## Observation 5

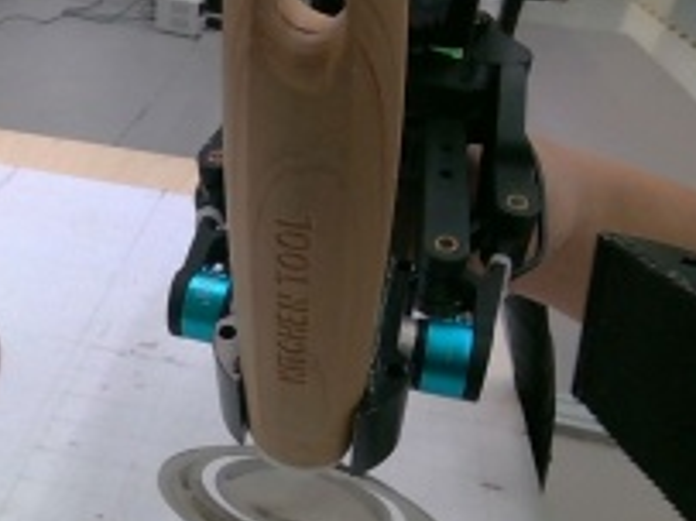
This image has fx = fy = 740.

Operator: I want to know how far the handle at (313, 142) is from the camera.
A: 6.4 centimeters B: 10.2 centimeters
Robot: B
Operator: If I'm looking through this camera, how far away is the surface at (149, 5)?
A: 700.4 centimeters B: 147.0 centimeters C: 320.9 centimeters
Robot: C
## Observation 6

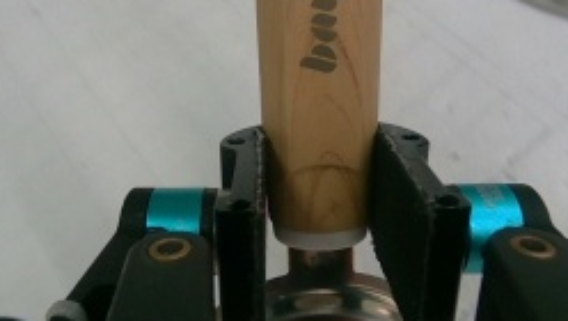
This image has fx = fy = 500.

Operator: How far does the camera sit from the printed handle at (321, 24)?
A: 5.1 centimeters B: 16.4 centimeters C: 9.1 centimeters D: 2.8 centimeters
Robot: C
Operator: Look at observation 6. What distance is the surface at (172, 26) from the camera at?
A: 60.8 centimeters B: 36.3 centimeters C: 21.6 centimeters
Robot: C
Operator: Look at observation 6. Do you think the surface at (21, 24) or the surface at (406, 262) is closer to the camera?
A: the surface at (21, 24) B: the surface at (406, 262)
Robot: B
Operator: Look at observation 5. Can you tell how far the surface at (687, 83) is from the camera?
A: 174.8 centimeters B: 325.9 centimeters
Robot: B
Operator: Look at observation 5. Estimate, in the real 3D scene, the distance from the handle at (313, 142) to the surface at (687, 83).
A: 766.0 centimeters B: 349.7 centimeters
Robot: B
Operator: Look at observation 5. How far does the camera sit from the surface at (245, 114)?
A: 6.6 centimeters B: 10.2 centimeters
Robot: B
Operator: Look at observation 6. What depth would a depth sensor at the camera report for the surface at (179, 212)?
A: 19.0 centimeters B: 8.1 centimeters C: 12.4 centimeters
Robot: B
